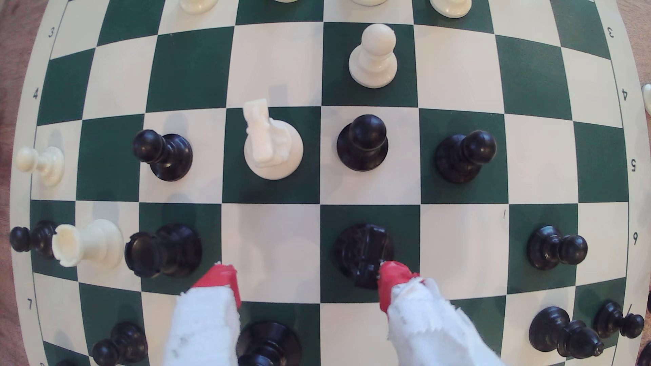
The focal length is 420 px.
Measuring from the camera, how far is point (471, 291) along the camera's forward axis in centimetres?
15.1

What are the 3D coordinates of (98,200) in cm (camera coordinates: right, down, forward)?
(-10.4, 0.4, 15.0)

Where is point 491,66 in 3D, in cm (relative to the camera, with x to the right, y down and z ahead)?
(6.2, -5.2, 15.7)

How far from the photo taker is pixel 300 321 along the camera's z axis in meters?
0.148

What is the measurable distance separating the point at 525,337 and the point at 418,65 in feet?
0.395

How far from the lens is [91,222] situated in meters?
0.149

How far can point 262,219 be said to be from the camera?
151 mm

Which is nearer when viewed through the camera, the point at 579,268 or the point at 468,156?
the point at 468,156

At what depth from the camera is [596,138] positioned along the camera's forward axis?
0.156 meters

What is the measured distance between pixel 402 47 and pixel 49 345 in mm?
220

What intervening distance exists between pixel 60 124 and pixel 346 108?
0.444 feet

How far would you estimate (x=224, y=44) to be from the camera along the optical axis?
0.155 metres

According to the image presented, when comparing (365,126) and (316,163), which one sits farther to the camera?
(316,163)

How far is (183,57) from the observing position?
0.506ft

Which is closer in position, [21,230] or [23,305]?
[21,230]

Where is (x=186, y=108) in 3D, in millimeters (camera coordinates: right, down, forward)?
(-62, -33, 153)

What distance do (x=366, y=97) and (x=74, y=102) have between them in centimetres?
13.5

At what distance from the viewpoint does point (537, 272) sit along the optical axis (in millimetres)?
152

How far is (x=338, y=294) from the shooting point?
149 mm

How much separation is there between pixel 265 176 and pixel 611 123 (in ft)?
0.521

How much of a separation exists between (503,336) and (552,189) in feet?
0.209
